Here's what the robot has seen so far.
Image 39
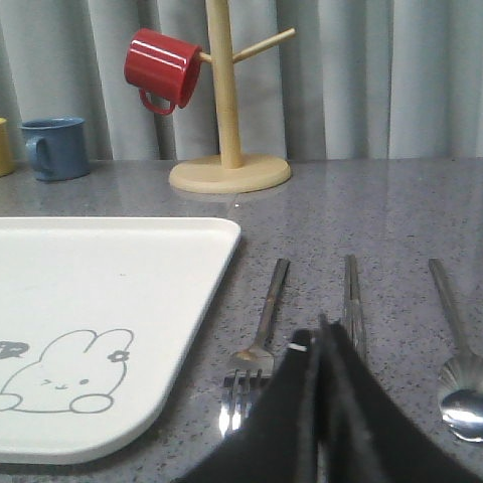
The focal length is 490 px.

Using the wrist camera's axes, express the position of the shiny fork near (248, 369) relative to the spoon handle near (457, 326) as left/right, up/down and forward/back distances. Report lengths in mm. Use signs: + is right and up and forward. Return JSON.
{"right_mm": -120, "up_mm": -16, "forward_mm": -35}
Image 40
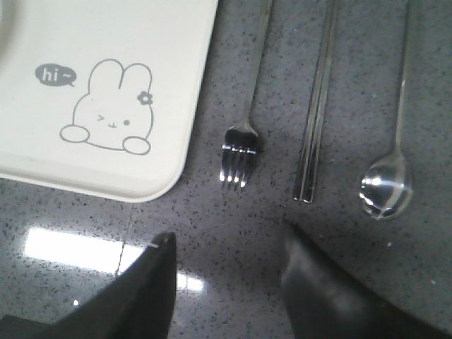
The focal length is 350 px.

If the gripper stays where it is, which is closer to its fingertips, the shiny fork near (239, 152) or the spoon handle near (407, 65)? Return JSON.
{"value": "shiny fork"}
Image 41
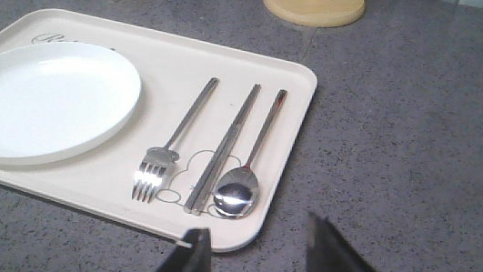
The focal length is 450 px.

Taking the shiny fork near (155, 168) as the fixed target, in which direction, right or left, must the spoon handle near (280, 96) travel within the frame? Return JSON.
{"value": "left"}
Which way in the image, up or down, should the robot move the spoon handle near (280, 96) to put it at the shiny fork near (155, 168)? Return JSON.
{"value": "down"}
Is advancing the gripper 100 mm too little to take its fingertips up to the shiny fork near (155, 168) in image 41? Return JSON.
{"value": true}
